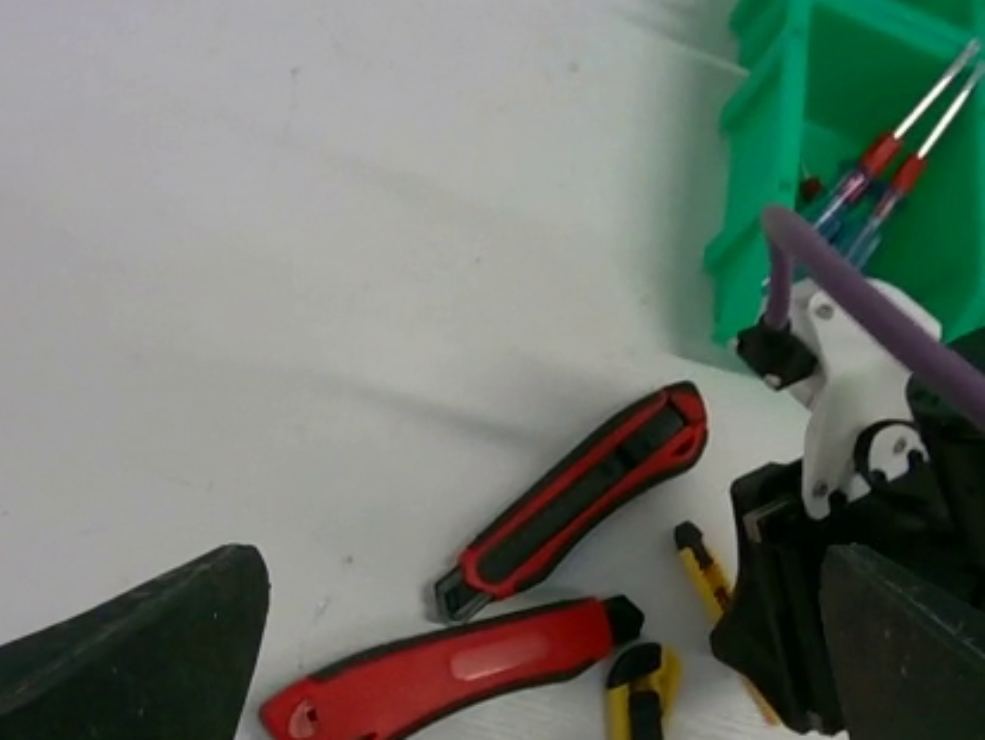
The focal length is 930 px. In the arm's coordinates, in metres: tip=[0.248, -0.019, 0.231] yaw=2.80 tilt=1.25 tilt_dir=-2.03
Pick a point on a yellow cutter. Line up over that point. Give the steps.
Yellow cutter: pixel (643, 676)
Going straight down, the gripper lands at: (373, 692)
Gap right in the image ≈ 0.114 m
Gap up in the image ≈ 0.011 m
Image right, in the arm's axes = (cos(yaw), sin(yaw)) = (cos(2.80), sin(2.80)) = (-0.942, 0.335)
Image up, in the arm's axes = (-sin(yaw), cos(yaw)) = (-0.335, -0.942)
Move = gap right × image right + gap up × image up = 0.114 × (-0.942, 0.335) + 0.011 × (-0.335, -0.942) = (-0.111, 0.028) m
Goal = tip + move = (0.248, -0.019) + (-0.111, 0.028) = (0.137, 0.009) m
Length of the move = √((-0.111)² + 0.028²) = 0.114 m
Lined up to begin with (within 0.02 m)? 0.114 ≥ 0.02, so no
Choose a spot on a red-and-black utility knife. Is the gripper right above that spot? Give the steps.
Red-and-black utility knife: pixel (653, 439)
Going straight down, the gripper lands at: (373, 692)
Gap right in the image ≈ 0.115 m
Gap up in the image ≈ 0.113 m
Image right, in the arm's axes = (cos(yaw), sin(yaw)) = (cos(2.80), sin(2.80)) = (-0.942, 0.335)
Image up, in the arm's axes = (-sin(yaw), cos(yaw)) = (-0.335, -0.942)
Move = gap right × image right + gap up × image up = 0.115 × (-0.942, 0.335) + 0.113 × (-0.335, -0.942) = (-0.146, -0.068) m
Goal = tip + move = (0.248, -0.019) + (-0.146, -0.068) = (0.102, -0.087) m
Length of the move = √((-0.146)² + (-0.068)²) = 0.161 m
Lined up (within 0.02 m)? 0.161 ≥ 0.02, so no
